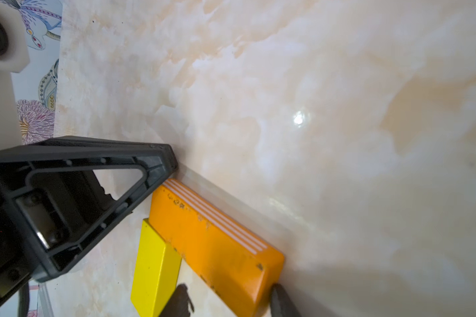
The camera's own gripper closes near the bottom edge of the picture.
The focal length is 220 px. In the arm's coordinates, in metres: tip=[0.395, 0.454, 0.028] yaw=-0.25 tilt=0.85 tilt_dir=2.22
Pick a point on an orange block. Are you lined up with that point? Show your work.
Orange block: pixel (230, 257)
Going straight down, the gripper lands at: (235, 303)
Offset right in the picture ~ -0.002 m
Offset up in the picture ~ 0.018 m
Picture right, in the arm's axes = (cos(yaw), sin(yaw)) = (cos(-0.25), sin(-0.25)) = (0.969, -0.247)
Picture up, in the arm's axes = (-sin(yaw), cos(yaw)) = (0.247, 0.969)
Move = offset right * picture right + offset up * picture up = -0.002 * (0.969, -0.247) + 0.018 * (0.247, 0.969) = (0.003, 0.018) m
New position = tip + move = (0.395, 0.454) + (0.003, 0.018) = (0.398, 0.472) m
Length of the move = sqrt(0.003**2 + 0.018**2) = 0.018 m
Lined up (within 0.02 m)? 0.018 < 0.02, so yes
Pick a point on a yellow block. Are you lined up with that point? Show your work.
Yellow block: pixel (159, 258)
Going straight down, the gripper lands at: (235, 303)
Offset right in the picture ~ -0.059 m
Offset up in the picture ~ 0.005 m
Picture right, in the arm's axes = (cos(yaw), sin(yaw)) = (cos(-0.25), sin(-0.25)) = (0.969, -0.247)
Picture up, in the arm's axes = (-sin(yaw), cos(yaw)) = (0.247, 0.969)
Move = offset right * picture right + offset up * picture up = -0.059 * (0.969, -0.247) + 0.005 * (0.247, 0.969) = (-0.056, 0.019) m
New position = tip + move = (0.395, 0.454) + (-0.056, 0.019) = (0.339, 0.473) m
Length of the move = sqrt((-0.056)**2 + 0.019**2) = 0.059 m
Lined up (within 0.02 m)? 0.059 >= 0.02, so no
